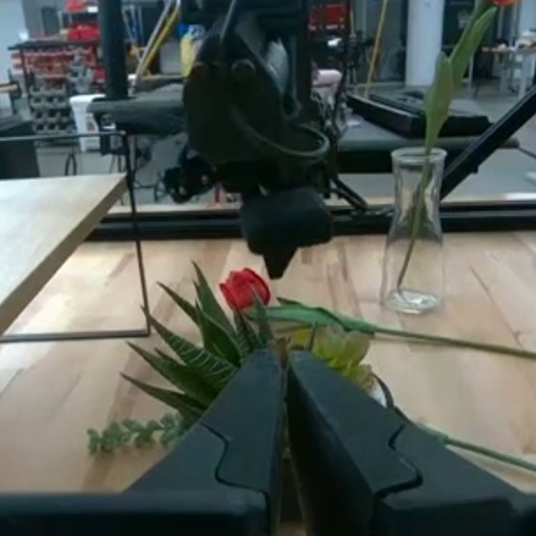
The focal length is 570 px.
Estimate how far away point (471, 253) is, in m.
0.678
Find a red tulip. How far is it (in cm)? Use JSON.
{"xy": [245, 285], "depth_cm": 56.0}
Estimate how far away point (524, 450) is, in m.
0.360
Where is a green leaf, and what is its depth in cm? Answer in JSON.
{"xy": [217, 369], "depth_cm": 29.8}
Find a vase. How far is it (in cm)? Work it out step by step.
Pixel: (412, 287)
Opposite edges: (409, 313), (424, 149)
Apparent size = √((424 − 409)² + (313 − 149)²) = 165 px
Real size ≈ 15.7 cm
Depth = focal length × real size / apparent size = 570 × 15.7 / 165 = 54.2 cm
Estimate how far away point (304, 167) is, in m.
0.374
